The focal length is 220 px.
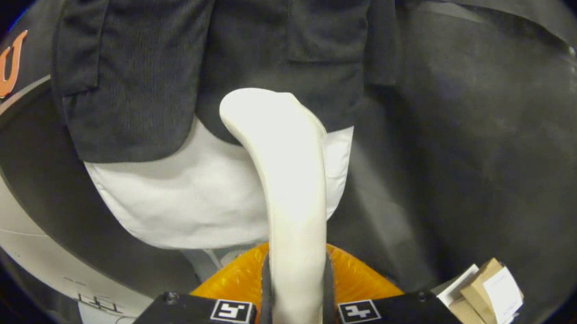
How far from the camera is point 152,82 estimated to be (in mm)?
132

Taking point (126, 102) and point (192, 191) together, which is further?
point (192, 191)

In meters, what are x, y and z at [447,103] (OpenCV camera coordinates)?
(0.340, -0.144, 0.366)

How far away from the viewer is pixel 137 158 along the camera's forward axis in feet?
0.543

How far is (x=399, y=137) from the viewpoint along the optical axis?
20.24 inches

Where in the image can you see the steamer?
(285,181)

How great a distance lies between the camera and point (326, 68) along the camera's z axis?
0.174 m

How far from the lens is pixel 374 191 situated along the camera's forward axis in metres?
0.647

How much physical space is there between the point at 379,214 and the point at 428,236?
0.604 feet

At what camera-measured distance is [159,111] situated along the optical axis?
0.148m

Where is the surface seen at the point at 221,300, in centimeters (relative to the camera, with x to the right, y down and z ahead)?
(-2.8, 6.3, 6.8)

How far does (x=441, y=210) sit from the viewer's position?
447 millimetres

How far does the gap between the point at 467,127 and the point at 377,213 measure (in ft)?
1.366

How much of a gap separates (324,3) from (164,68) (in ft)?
0.455

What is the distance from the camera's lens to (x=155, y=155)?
168 millimetres

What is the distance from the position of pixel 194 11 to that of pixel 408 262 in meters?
0.803

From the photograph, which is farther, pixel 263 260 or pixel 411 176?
pixel 411 176

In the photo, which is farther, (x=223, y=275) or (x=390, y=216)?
(x=390, y=216)
